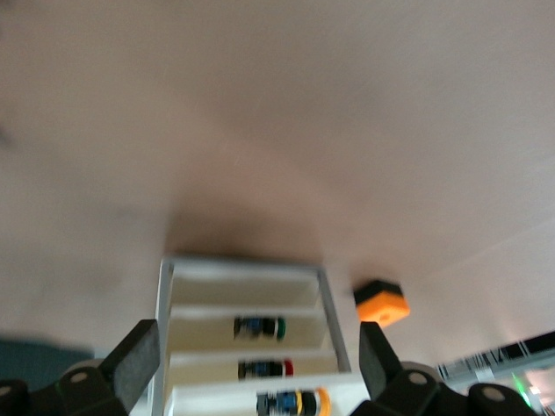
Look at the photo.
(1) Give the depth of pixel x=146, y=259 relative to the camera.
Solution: It's 0.541 meters away.
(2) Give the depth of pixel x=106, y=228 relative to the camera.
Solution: It's 0.474 meters away.
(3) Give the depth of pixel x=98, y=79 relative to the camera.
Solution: It's 0.312 meters away.
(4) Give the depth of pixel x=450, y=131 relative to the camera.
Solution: It's 0.405 meters away.
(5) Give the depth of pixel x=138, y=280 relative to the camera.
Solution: It's 0.587 meters away.
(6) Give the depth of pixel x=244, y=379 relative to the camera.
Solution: It's 0.487 meters away.
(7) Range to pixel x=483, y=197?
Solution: The camera is 0.516 meters from pixel x=483, y=197.
